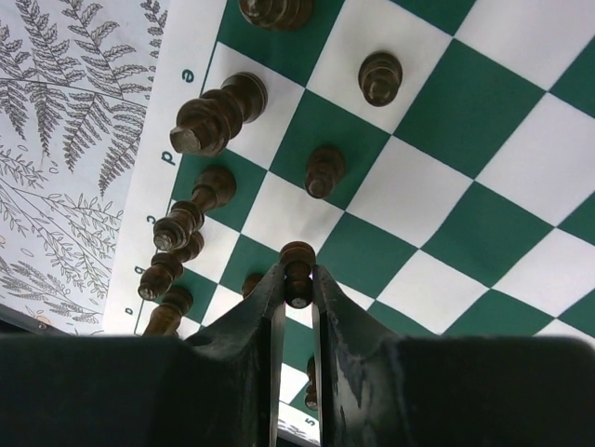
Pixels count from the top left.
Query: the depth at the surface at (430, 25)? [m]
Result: 0.118
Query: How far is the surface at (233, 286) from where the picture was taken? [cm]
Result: 19.5
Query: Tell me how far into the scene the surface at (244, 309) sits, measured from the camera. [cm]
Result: 9.7
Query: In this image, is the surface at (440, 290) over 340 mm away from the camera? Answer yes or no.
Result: no
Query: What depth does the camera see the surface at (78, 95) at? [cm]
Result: 15.6
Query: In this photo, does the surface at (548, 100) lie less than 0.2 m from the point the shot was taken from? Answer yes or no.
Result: yes
